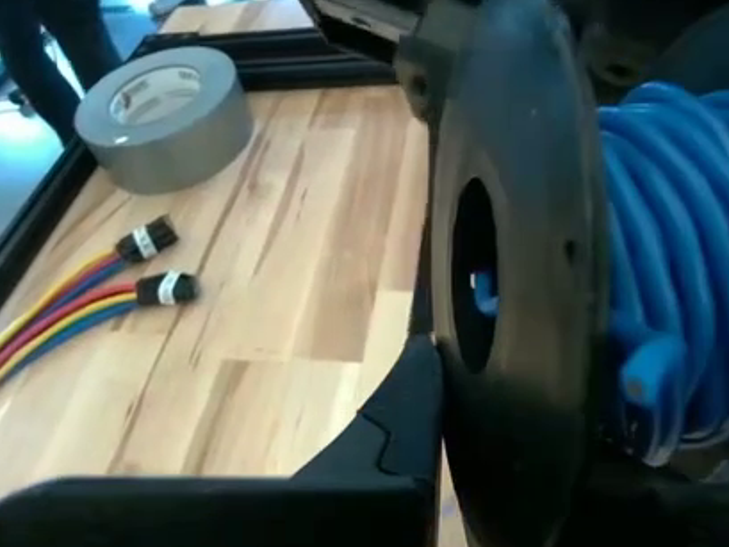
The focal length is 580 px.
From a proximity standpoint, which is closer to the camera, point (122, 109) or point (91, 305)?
point (91, 305)

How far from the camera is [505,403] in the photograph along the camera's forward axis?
0.233 feet

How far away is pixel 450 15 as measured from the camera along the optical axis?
0.14m

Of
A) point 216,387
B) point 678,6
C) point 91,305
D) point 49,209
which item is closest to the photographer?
point 678,6

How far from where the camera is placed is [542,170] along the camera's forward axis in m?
0.07

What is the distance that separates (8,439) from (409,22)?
34.0 centimetres

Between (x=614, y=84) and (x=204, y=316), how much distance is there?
30.1cm

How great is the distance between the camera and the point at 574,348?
0.06m

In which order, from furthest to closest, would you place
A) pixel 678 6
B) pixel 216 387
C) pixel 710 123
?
pixel 216 387, pixel 678 6, pixel 710 123

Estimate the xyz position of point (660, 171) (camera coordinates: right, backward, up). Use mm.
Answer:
(42, -80, 14)

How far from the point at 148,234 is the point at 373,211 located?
6.38 inches

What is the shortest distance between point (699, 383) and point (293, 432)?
26.3cm

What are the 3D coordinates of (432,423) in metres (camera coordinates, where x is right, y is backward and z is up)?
(0.008, -0.071, -0.018)

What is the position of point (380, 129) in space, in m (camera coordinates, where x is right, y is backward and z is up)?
(0.013, -0.475, 0.119)

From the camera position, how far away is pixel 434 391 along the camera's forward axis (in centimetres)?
8.1

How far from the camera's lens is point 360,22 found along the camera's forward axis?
0.546ft

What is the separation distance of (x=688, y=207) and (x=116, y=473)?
1.066 ft

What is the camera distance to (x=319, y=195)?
17.16 inches

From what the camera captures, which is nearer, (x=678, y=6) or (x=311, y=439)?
(x=678, y=6)

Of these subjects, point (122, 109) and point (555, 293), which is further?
point (122, 109)

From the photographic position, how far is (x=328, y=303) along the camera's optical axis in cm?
36.9

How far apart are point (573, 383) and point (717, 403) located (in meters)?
0.04

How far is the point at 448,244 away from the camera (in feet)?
0.34
